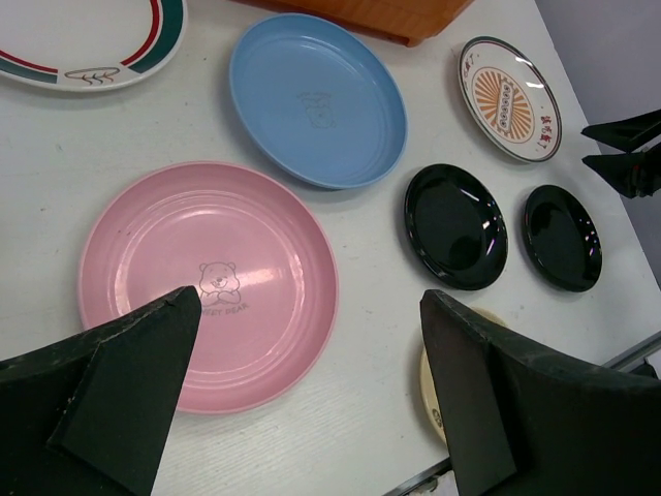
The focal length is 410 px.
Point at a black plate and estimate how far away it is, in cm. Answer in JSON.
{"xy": [455, 226], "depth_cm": 46.5}
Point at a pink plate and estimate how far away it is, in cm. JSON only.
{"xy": [217, 227], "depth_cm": 34.6}
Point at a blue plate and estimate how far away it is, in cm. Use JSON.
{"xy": [320, 103], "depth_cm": 43.2}
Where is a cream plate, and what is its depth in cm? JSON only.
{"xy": [510, 100], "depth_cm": 59.3}
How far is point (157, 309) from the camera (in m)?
0.118
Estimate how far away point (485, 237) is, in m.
0.478
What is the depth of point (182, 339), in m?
0.134
